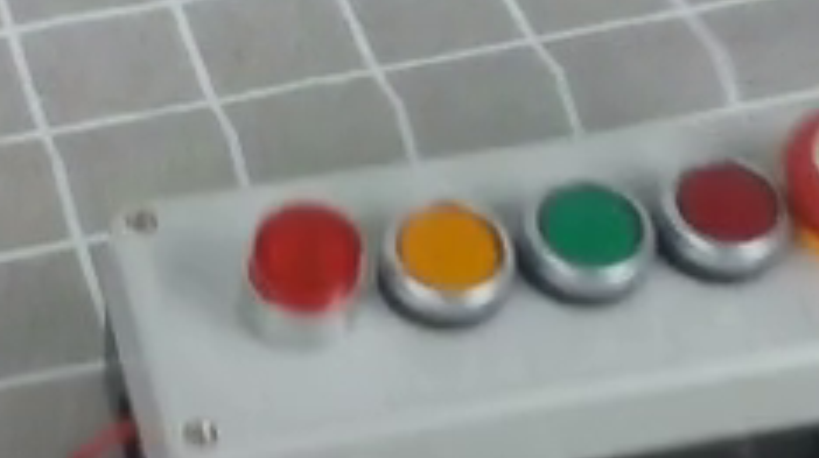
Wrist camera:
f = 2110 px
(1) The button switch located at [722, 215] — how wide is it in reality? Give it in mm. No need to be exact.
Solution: 28 millimetres
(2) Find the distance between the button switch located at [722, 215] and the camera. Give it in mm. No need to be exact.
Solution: 469 millimetres
